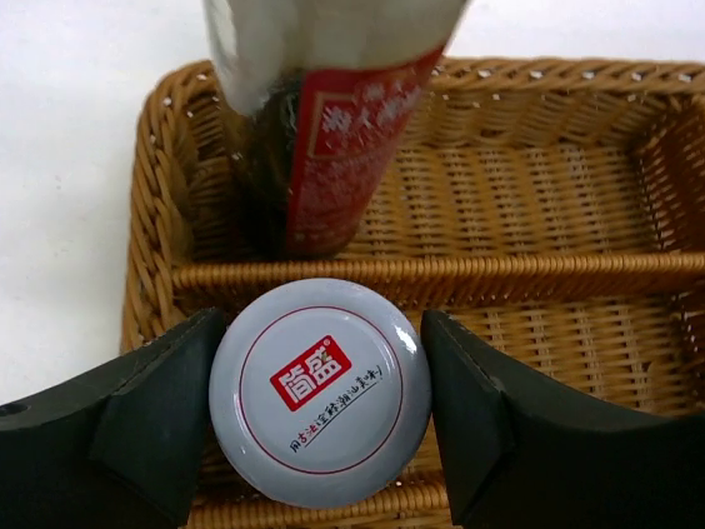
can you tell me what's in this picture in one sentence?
a black gripper is around a container with a round white lid, over a divided brown wicker basket that also has a bottle with a red label in it.
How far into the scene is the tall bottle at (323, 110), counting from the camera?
Around 11.6 centimeters.
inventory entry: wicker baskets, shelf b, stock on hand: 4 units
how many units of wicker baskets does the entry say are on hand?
4 units
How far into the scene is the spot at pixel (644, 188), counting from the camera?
Maybe 28.4 centimeters.
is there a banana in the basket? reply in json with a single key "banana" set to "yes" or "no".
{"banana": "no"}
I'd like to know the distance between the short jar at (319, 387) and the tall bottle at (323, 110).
Close to 6.8 centimeters.
